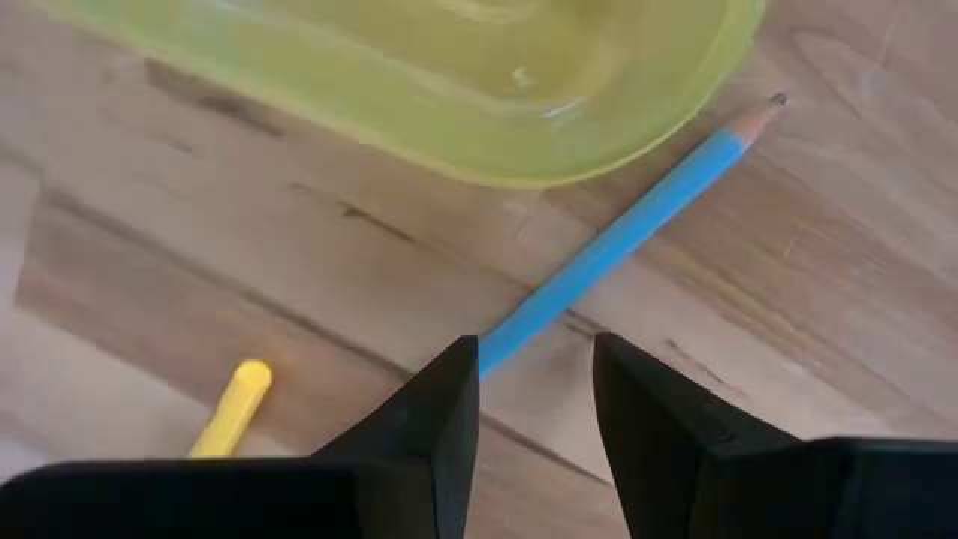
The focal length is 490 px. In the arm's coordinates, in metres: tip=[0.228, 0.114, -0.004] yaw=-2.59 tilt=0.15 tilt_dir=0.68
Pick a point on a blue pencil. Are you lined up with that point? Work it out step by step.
Blue pencil: at (629, 232)
Going straight down, the gripper lands at: (536, 333)
Gap right in the image ≈ 0.020 m
Gap up in the image ≈ 0.025 m
Image right, in the arm's axes = (cos(yaw), sin(yaw)) = (cos(-2.59), sin(-2.59)) = (-0.852, -0.524)
Image up, in the arm's axes = (-sin(yaw), cos(yaw)) = (0.524, -0.852)
Move = gap right · image right + gap up · image up = 0.020 · (-0.852, -0.524) + 0.025 · (0.524, -0.852) = (-0.004, -0.032) m
New position = tip + move = (0.228, 0.114) + (-0.004, -0.032) = (0.224, 0.082) m
Distance to move = √((-0.004)² + (-0.032)²) = 0.032 m
Lined up (within 0.02 m)? 0.032 ≥ 0.02, so no
